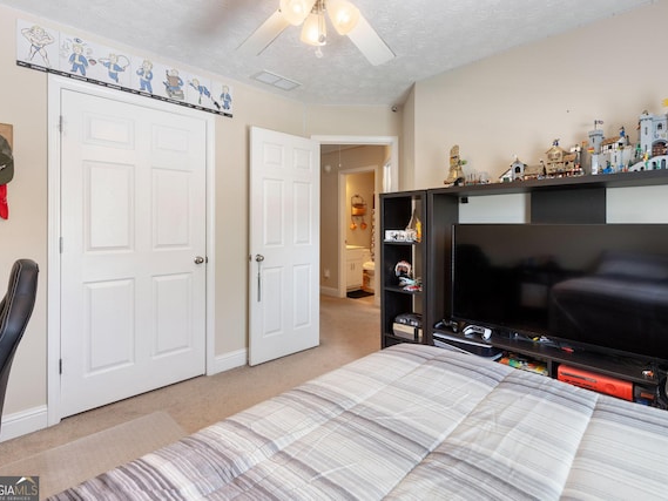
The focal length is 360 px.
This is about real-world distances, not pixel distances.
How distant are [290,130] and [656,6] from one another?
2.65 meters

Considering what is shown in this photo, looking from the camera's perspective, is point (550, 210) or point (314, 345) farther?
point (314, 345)

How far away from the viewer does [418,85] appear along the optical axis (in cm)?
302

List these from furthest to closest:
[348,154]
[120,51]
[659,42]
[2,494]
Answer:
[348,154], [120,51], [659,42], [2,494]

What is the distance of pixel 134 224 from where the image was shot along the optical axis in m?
2.53

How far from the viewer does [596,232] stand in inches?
75.3

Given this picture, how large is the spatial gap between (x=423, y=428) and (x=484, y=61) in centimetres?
266

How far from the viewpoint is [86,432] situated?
215 cm

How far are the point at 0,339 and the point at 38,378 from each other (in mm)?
1236

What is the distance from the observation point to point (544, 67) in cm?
236

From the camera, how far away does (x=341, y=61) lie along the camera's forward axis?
2671 millimetres

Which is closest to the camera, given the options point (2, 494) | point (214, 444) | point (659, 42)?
point (214, 444)

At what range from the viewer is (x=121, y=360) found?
2514 mm

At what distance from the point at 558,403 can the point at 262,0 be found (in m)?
2.29

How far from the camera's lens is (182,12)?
209cm

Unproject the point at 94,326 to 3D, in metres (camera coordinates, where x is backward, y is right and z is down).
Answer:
(-2.40, -1.58, 0.50)

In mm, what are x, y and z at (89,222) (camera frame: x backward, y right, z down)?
(-2352, -1575, -182)

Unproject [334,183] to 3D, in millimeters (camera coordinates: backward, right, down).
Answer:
(-6165, 4, -1147)

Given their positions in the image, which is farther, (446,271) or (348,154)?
(348,154)

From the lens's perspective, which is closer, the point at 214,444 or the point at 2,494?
the point at 214,444

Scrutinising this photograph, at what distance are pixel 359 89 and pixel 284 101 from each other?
0.71 metres

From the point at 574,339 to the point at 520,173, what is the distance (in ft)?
3.45

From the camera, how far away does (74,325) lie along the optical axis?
232cm
